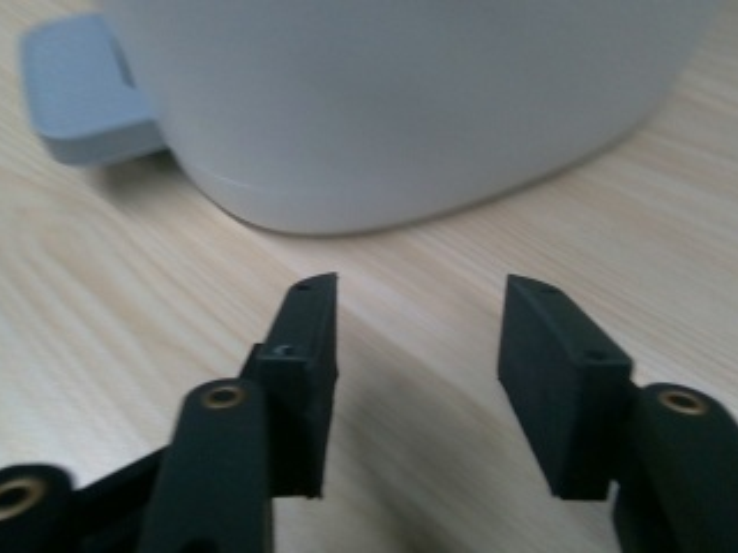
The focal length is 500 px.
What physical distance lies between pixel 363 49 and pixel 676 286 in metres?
0.102

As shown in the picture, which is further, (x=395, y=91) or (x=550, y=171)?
(x=550, y=171)

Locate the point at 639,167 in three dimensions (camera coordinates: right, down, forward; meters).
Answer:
(0.087, -0.035, 0.159)

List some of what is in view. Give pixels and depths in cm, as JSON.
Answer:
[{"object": "pedal", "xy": [86, 97], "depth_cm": 13.8}, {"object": "bin", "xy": [425, 104], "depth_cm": 11.4}]

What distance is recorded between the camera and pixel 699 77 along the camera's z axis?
18.6 cm

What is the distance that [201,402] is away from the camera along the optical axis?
2.60 inches

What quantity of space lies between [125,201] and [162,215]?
0.014m

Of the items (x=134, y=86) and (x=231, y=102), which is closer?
(x=231, y=102)

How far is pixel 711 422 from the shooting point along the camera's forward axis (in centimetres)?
6.1

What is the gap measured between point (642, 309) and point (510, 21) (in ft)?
0.257

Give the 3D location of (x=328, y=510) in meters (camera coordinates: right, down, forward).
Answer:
(-0.008, 0.049, 0.104)

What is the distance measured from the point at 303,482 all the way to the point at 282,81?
0.077 metres

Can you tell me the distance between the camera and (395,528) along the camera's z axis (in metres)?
0.101

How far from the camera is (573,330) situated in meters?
0.075

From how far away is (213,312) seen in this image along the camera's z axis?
0.433 ft

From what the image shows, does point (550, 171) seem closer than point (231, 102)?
No

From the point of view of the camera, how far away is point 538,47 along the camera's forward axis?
114 mm

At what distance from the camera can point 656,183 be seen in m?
0.155
